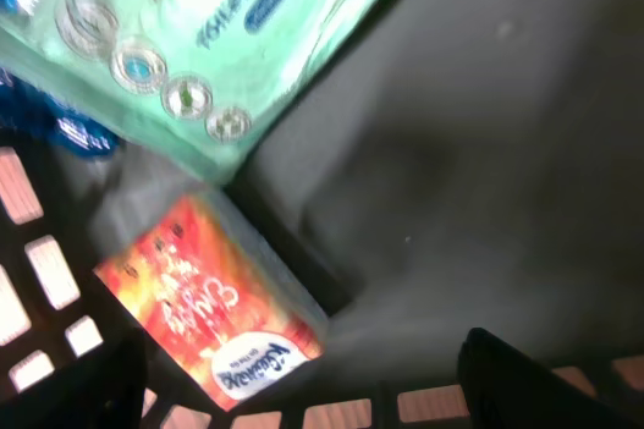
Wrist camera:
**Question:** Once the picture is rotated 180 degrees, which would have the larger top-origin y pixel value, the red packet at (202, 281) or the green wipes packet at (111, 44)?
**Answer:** The green wipes packet

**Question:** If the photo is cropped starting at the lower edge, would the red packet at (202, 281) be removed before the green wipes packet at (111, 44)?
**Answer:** Yes

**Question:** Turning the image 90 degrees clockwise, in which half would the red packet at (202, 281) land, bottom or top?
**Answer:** Top

